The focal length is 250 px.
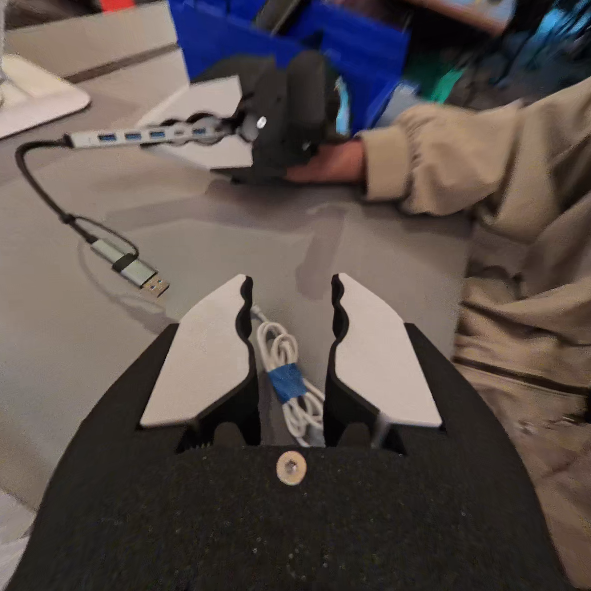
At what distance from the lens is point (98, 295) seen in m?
0.209

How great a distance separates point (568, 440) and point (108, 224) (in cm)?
44.8

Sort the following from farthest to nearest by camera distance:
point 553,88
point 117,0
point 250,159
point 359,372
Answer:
point 553,88 → point 117,0 → point 250,159 → point 359,372

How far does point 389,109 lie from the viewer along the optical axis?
0.477m

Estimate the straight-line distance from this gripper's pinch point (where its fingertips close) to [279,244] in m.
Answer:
0.133

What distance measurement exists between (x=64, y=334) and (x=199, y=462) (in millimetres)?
211

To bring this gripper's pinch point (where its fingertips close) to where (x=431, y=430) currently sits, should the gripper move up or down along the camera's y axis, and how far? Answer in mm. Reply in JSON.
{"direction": "down", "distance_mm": 42}

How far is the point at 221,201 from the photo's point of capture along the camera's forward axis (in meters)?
0.286

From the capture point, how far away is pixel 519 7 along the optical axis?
2546 mm

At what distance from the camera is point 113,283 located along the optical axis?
216mm

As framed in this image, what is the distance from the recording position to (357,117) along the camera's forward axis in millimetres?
310

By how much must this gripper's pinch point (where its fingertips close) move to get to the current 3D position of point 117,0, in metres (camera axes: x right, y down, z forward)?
(-0.891, -1.466, 1.098)

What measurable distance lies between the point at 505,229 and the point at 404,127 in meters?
0.169

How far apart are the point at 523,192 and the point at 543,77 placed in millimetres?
4897

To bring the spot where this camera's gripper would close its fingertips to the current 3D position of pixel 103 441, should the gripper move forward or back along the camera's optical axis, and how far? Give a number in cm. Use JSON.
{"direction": "back", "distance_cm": 8.6}

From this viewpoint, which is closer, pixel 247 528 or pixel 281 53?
pixel 247 528

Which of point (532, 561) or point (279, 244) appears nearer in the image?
point (532, 561)

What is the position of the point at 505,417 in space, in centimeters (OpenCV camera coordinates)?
(17.9, 10.4, 21.2)

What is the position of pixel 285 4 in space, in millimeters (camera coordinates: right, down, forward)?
(-16, -442, 376)

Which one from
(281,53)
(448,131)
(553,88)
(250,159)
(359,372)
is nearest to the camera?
(359,372)

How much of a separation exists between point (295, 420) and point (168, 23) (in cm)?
76.3

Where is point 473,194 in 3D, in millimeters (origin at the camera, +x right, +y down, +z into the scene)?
(201, -114, 280)

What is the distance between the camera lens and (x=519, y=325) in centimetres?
26.2

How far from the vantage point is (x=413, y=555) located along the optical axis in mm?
39

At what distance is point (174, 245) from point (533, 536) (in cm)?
27.5

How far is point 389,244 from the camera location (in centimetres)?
29.6

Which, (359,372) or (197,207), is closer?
(359,372)
